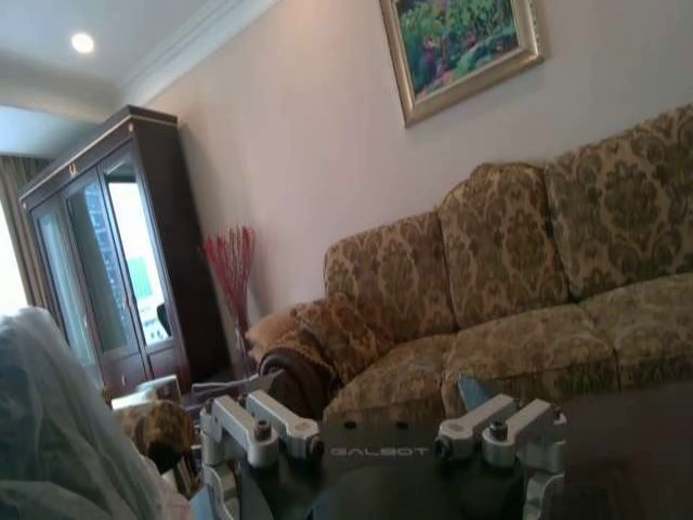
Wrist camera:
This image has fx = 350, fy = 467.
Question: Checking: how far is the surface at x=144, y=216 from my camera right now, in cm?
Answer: 260.0 cm

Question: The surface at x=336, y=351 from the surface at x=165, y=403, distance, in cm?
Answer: 73.5 cm

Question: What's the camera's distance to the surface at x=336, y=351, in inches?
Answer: 65.8 in

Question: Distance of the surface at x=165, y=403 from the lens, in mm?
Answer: 1407 mm

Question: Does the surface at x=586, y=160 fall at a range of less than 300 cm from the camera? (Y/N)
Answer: Y

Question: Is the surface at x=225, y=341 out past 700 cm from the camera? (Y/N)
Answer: N

